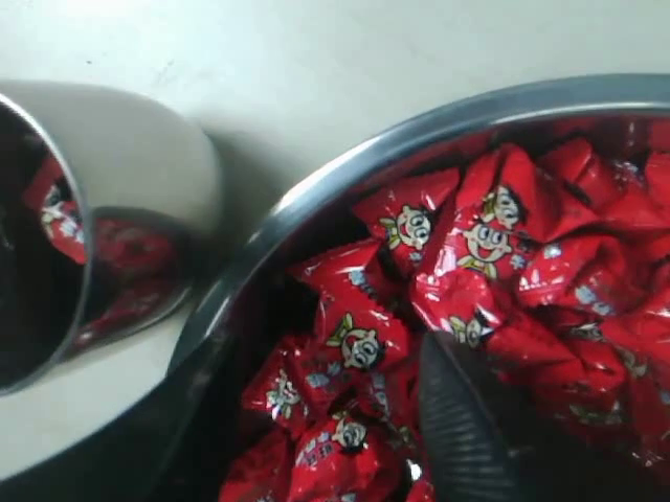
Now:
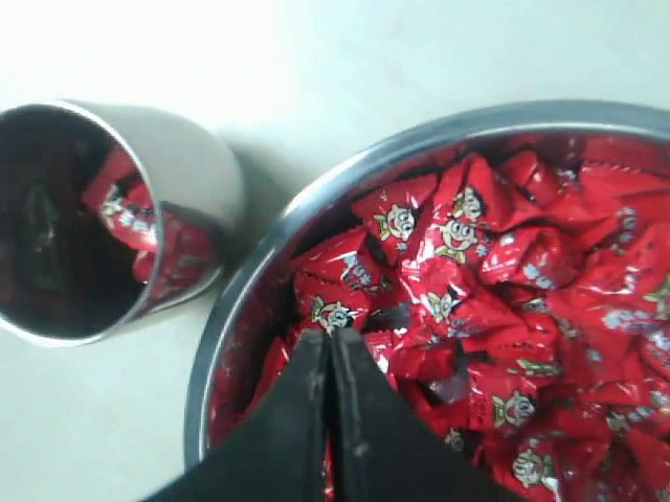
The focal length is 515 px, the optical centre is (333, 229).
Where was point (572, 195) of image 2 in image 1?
[634, 193]
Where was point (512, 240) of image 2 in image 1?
[558, 251]
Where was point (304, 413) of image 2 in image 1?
on the gripper
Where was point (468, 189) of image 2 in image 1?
[502, 188]
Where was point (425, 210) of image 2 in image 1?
[445, 212]
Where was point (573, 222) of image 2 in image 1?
[637, 229]
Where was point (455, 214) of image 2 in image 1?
[485, 218]
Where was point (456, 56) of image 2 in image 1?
[485, 20]
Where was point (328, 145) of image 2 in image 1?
[326, 133]
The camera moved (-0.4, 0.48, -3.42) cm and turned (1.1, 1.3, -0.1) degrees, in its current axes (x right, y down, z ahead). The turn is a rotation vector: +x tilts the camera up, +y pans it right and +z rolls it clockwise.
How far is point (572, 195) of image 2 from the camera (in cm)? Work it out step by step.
Same point in image 1: (634, 193)
Lens distortion: small
With the camera's turn undone = (634, 193) rotated by (-1.1, -1.3, 0.1) degrees = (618, 204)
Disparity in x = 618 - 572 = 46 px
Pixels from centre = 618 - 333 = 285 px
Depth = (focal length * move right - pixels from centre * move ahead) / disparity = (515 * (-0.4) - 285 * (-3.42)) / 46 = (-206 - (-974.7)) / 46 = 768.7 / 46 = 16.7 cm
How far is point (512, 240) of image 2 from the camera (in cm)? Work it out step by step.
Same point in image 1: (558, 251)
Lens distortion: small
With the camera's turn undone = (558, 251) rotated by (-1.1, -1.3, 0.1) degrees = (544, 261)
Disparity in x = 544 - 512 = 32 px
Pixels from centre = 544 - 333 = 211 px
Depth = (focal length * move right - pixels from centre * move ahead) / disparity = (515 * (-0.4) - 211 * (-3.42)) / 32 = (-206 - (-721.62)) / 32 = 515.62 / 32 = 16.1 cm
